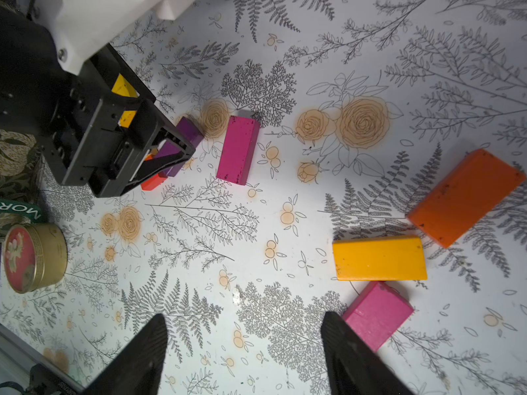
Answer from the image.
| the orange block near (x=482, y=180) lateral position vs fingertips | right by 157 millimetres |
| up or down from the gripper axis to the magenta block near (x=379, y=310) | down |
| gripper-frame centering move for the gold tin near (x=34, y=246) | left by 302 millimetres, down by 111 millimetres |
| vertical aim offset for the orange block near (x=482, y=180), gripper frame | up by 33 millimetres |
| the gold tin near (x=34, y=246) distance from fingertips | 374 millimetres |
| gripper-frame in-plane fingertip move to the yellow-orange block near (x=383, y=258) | right by 106 millimetres, down by 25 millimetres |
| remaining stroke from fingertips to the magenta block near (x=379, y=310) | 54 millimetres |
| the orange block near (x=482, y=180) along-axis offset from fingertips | 75 millimetres |
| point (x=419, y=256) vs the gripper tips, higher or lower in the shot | higher |
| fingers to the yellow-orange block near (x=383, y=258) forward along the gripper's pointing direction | 70 millimetres |
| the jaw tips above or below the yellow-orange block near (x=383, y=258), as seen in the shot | below |
